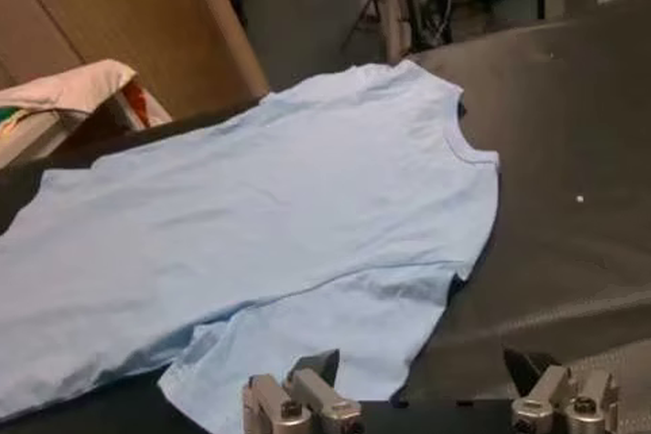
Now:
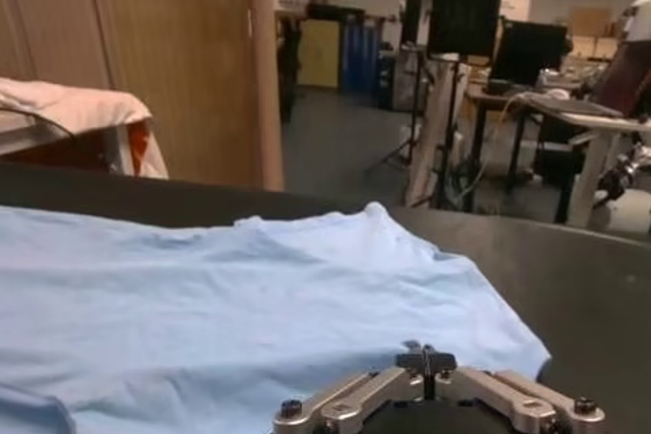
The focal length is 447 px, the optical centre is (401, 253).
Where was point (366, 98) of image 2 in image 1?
out of view
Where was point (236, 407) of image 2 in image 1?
[309, 216]
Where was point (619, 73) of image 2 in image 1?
out of view
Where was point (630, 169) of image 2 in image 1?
out of view
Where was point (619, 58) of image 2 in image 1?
out of view
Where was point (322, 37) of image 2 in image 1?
out of view
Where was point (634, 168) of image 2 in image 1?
out of view
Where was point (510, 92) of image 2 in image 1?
out of view
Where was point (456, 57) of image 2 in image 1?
out of view
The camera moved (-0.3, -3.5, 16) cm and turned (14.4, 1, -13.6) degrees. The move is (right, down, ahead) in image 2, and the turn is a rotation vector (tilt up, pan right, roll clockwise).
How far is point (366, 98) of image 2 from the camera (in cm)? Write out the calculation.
Match in image 1: out of view, so can't triangulate
Depth ≈ 640.4 cm
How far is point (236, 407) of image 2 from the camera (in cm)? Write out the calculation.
Match in image 1: (309, 216)
Lens distortion: small
With the camera's turn undone = (309, 216) rotated by (-14.4, -1, 13.6) degrees = (298, 306)
Disparity in y = 306 − 407 = -101 px
Pixels from centre = 306 − 253 = 53 px
Depth = (focal length × move down − pixels from centre × move ahead) ÷ disparity = (447 × (-3.5) − 53 × 16) ÷ (-101) = (-1564.5 − 848) ÷ (-101) = -2412.5 ÷ (-101) = 23.9 cm
